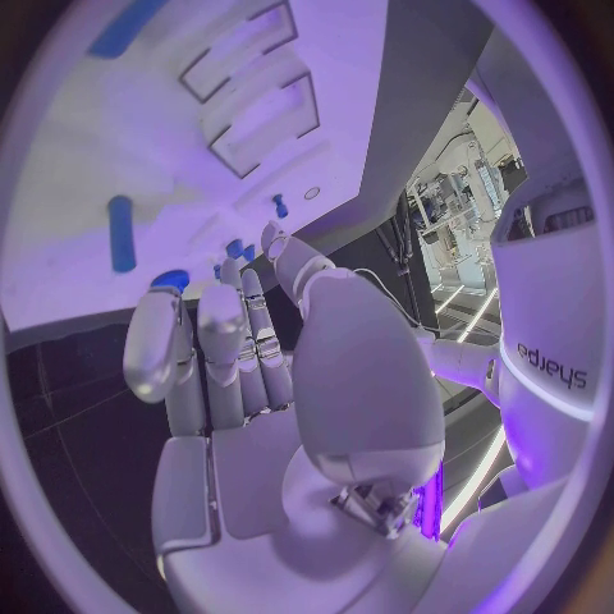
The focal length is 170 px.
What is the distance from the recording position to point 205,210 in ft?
0.467

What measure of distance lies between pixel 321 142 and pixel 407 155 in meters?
0.190

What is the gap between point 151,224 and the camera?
0.113 metres

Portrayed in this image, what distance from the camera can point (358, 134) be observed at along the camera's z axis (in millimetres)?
140

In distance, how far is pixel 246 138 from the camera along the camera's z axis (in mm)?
84

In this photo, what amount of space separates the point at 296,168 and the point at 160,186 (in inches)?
4.81

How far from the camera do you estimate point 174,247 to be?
164mm

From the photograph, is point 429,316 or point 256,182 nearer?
point 256,182

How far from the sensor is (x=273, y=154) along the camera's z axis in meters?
0.123

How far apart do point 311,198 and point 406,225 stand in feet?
1.899

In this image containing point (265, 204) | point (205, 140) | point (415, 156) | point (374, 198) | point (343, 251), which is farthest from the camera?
point (343, 251)

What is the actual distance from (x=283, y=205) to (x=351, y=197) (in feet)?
0.547

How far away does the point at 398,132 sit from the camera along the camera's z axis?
6.03 inches

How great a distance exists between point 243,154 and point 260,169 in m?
0.043

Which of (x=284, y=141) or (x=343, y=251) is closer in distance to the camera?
(x=284, y=141)

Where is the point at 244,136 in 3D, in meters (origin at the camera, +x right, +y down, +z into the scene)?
(-0.034, -0.082, 0.082)

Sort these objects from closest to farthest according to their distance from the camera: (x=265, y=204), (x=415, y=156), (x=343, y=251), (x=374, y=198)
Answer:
(x=265, y=204) → (x=415, y=156) → (x=374, y=198) → (x=343, y=251)

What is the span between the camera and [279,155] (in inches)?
5.02

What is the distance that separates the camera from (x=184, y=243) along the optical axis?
169 millimetres

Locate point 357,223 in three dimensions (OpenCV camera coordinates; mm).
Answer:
(162, -192, 463)

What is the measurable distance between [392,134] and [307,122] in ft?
0.467

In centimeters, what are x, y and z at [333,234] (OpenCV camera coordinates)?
(8.9, -15.9, 46.0)

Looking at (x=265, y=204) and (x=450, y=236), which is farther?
(x=450, y=236)
